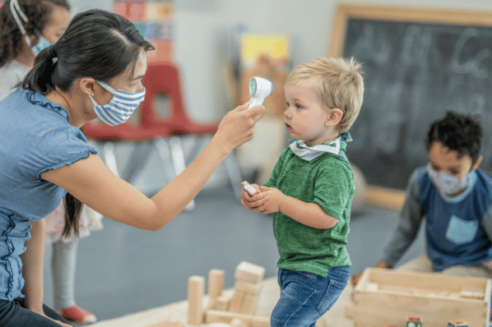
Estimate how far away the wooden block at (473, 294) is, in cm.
310.9
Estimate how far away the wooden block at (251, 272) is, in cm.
325.6
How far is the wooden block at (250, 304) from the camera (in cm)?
327.3
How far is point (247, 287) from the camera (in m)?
3.27
